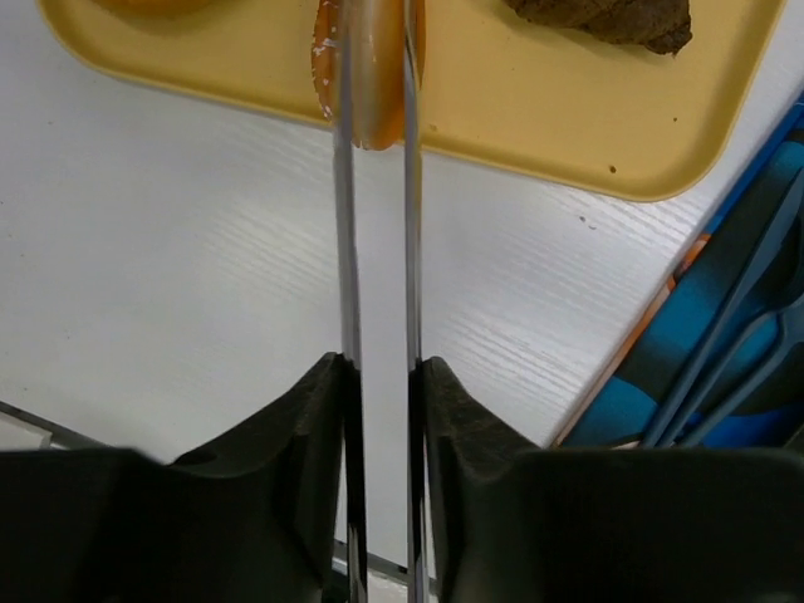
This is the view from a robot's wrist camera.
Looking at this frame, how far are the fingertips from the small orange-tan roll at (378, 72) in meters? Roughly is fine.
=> 0.10 metres away.
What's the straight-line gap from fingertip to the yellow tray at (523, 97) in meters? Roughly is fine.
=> I estimate 0.15 metres.
